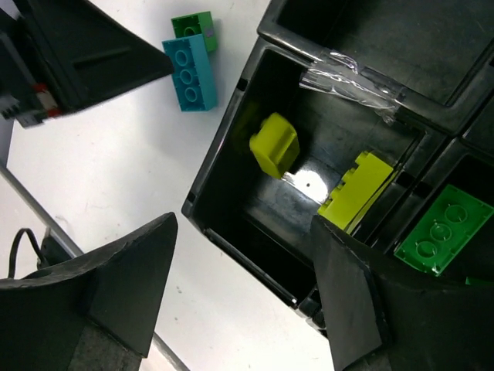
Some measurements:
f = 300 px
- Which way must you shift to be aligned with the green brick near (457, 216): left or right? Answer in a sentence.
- From the hand's current position, the green brick near (457, 216) is to the right.
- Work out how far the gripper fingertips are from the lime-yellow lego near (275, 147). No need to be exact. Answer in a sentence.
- The distance separating the lime-yellow lego near (275, 147) from the fingertips is 0.09 m.
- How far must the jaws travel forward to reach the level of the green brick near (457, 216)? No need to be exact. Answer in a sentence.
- The fingertips would draw level with the green brick near (457, 216) after a forward move of 0.03 m.
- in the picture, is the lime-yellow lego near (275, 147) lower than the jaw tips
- No.
